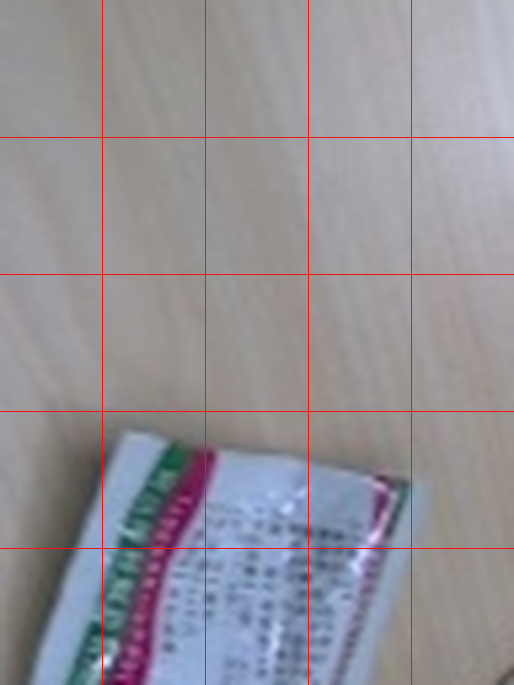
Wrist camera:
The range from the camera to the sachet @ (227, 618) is 21.3cm.
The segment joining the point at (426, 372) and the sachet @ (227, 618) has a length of 6.9cm.
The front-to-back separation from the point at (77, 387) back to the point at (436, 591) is 6.9cm.
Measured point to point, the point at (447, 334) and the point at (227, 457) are 6.9cm apart.
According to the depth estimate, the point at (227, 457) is 20.3cm from the camera.
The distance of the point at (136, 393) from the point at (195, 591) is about 3.7cm.
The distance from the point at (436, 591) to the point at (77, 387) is 10.8cm.
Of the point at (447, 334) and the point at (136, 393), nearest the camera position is the point at (136, 393).
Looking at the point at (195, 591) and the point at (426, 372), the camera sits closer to the point at (195, 591).
